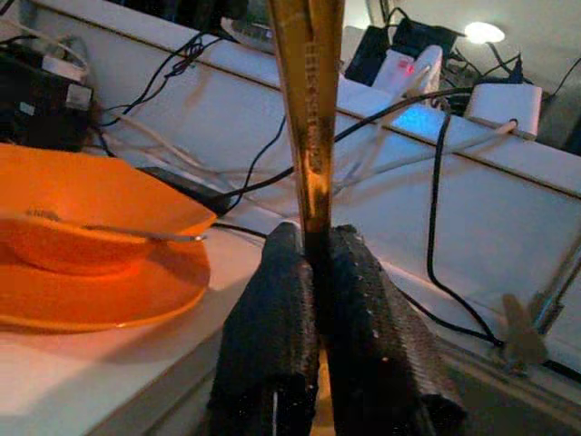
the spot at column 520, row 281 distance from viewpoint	426 millimetres.
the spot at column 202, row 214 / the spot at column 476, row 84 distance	334 millimetres.
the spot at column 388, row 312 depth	63 millimetres.
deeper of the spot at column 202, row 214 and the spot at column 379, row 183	The spot at column 379, row 183.
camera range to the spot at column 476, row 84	406 millimetres.
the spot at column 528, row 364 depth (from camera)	375 millimetres.
